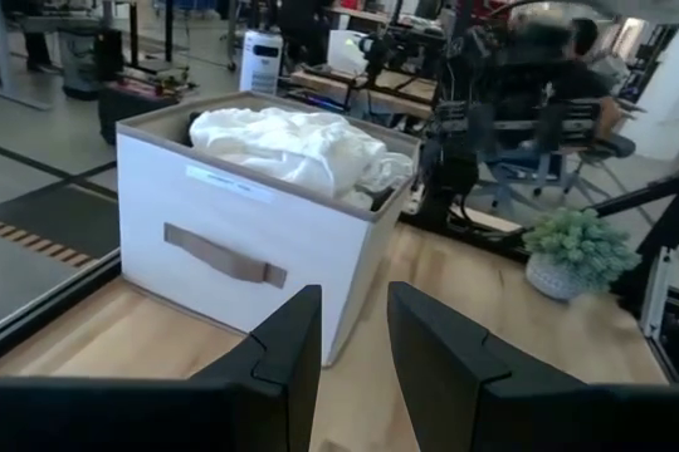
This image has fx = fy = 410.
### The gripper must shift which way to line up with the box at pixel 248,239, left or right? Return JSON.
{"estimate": "left"}

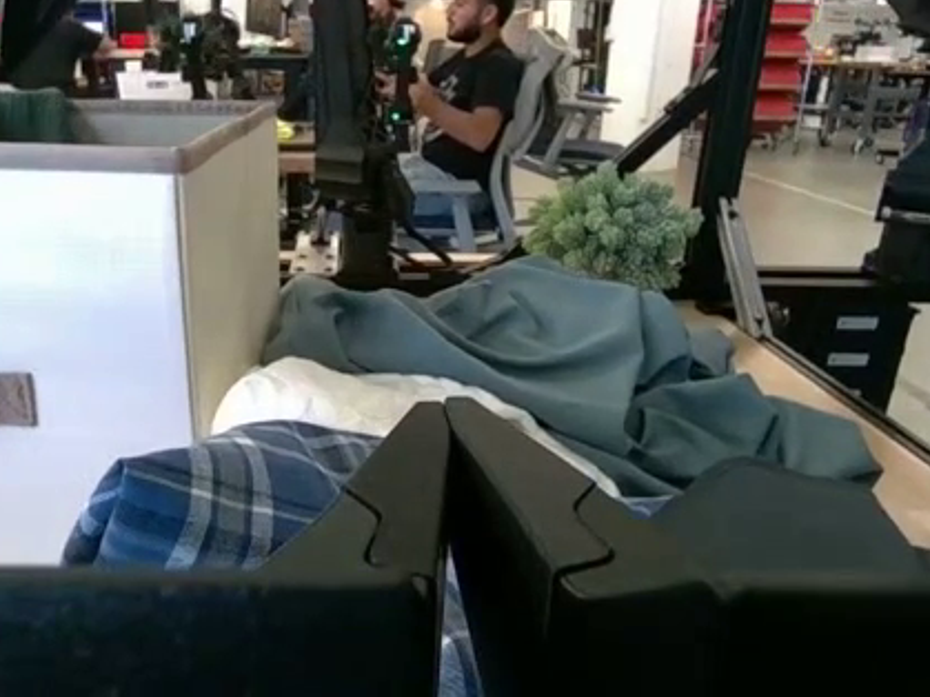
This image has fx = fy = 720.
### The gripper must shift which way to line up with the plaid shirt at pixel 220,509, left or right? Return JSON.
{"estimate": "left"}

